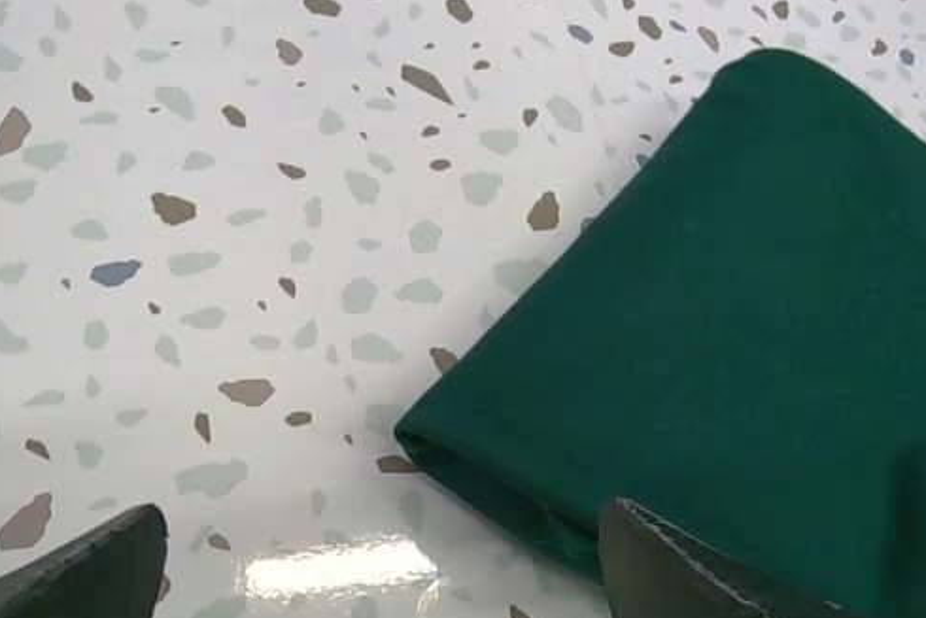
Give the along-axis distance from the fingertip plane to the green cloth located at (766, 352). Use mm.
120

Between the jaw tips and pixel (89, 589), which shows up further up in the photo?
the jaw tips

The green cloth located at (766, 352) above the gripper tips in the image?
yes

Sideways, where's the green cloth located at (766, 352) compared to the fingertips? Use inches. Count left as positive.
-5.6

